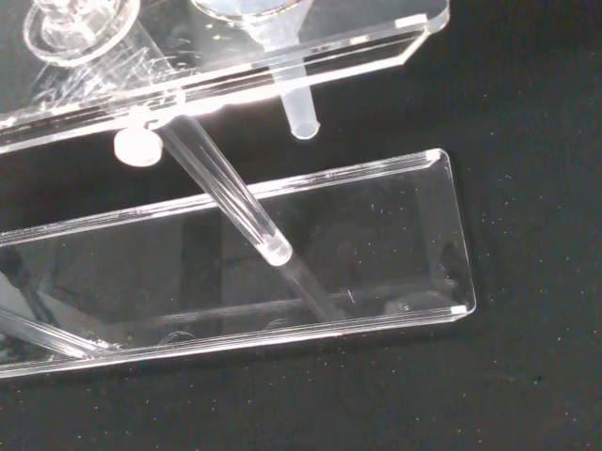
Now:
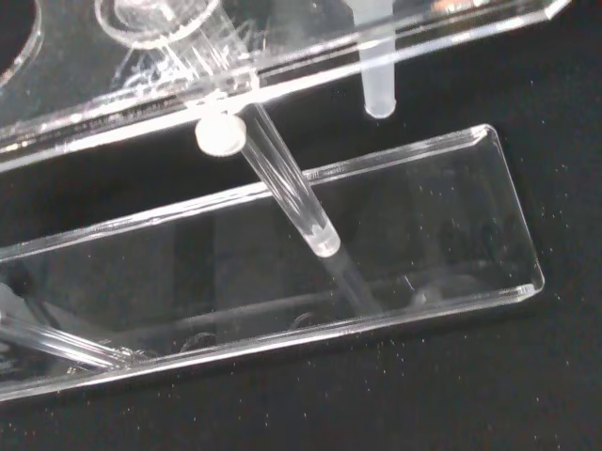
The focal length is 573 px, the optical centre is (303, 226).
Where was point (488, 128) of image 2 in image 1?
[441, 152]
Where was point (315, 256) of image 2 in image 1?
[270, 265]
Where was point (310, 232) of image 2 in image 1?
[261, 241]
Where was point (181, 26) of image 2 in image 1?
[96, 47]
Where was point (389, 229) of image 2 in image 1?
[340, 243]
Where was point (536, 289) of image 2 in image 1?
[468, 310]
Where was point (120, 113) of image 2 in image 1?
[37, 123]
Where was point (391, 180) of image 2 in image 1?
[347, 197]
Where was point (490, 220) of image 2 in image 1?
[434, 241]
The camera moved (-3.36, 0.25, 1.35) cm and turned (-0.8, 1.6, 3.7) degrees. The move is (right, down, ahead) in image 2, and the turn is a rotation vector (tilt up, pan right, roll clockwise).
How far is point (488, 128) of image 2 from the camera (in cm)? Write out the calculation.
Same point in image 1: (441, 152)
Lens distortion: small
Without the rotation = (441, 152) rotated by (0.8, -1.6, -3.7) degrees = (419, 136)
Parallax in x = 419 - 488 = -69 px
Pixels from centre = 419 - 303 = 116 px
Depth = (focal length * move right - pixels from centre * move ahead) / parallax = (573 * (-3.36) - 116 * 1.35) / (-69) = (-1925.28 - 156.6) / (-69) = -2081.88 / (-69) = 30.2 cm
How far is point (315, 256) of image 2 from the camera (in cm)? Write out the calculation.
Same point in image 1: (270, 265)
Lens distortion: small
Without the rotation = (270, 265) rotated by (0.8, -1.6, -3.7) degrees = (256, 260)
Parallax in x = 256 - 315 = -59 px
Pixels from centre = 256 - 303 = -47 px
Depth = (focal length * move right - pixels from centre * move ahead) / parallax = (573 * (-3.36) - (-47) * 1.35) / (-59) = (-1925.28 - (-63.45)) / (-59) = -1861.83 / (-59) = 31.6 cm
